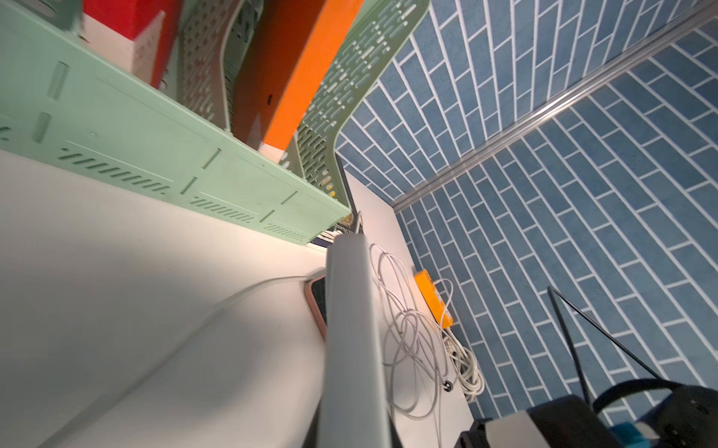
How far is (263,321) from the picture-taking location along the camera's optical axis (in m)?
0.24

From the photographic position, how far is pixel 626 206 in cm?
54.7

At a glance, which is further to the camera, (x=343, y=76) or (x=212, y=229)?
(x=343, y=76)

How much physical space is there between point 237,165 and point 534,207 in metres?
0.71

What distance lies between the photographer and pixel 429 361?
517 mm

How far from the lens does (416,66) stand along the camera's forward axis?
0.47m

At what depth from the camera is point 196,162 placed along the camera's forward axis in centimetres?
18.9

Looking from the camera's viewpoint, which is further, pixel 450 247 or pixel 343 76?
pixel 450 247

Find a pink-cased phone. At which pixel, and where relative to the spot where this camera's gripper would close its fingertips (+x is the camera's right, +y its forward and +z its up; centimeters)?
[315,307], offset (-4.3, 20.3, -2.5)

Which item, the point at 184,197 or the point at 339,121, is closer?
the point at 184,197

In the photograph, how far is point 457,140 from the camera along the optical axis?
2.229ft

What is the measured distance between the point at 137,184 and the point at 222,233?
0.08 m

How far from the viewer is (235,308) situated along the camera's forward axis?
0.22 metres

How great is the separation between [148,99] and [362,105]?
43.1 centimetres

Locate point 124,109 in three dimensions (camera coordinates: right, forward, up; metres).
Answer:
(-0.131, 0.146, 0.071)

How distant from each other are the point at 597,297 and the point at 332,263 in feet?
2.38

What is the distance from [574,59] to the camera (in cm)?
56.0

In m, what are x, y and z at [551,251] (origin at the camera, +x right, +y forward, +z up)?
(0.487, 0.609, -0.028)
